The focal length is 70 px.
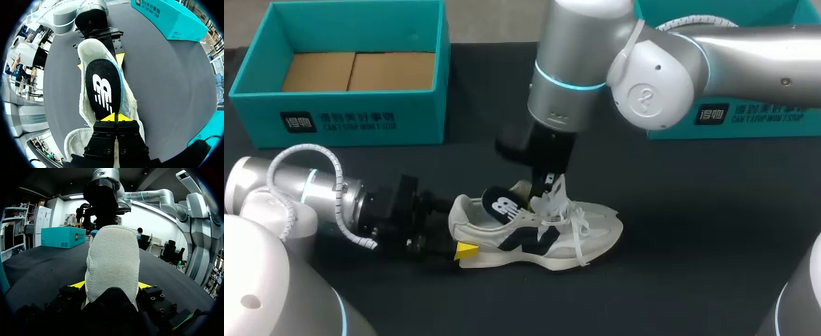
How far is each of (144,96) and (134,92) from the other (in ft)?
0.089

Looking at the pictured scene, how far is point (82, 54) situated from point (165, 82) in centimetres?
20.6

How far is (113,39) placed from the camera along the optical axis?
14.8 centimetres

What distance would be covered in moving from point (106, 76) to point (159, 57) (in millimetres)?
175

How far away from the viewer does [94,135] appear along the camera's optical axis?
0.212ft

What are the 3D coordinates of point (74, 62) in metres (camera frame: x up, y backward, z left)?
(0.091, -0.235, 0.161)

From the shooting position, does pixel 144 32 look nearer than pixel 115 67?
No

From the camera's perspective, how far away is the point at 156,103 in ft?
0.553

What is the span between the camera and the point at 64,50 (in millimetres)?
266

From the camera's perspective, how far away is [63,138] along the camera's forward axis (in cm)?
20.4

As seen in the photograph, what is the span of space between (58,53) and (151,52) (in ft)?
1.459

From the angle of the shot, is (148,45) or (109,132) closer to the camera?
(109,132)

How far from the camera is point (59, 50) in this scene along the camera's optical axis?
282mm

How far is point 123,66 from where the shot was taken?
197mm

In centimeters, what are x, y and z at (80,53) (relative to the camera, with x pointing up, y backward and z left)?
(5.1, -9.8, 5.7)

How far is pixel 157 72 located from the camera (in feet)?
0.583

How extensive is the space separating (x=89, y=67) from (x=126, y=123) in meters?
0.100

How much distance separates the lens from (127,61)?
0.197 m

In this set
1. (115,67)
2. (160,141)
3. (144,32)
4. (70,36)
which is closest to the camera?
(115,67)

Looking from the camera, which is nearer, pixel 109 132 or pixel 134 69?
pixel 109 132

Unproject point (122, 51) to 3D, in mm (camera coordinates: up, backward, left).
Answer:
(76, -147, -13)

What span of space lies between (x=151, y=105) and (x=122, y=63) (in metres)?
0.137

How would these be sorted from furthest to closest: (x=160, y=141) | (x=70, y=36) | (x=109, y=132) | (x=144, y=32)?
(x=70, y=36) > (x=144, y=32) > (x=160, y=141) > (x=109, y=132)
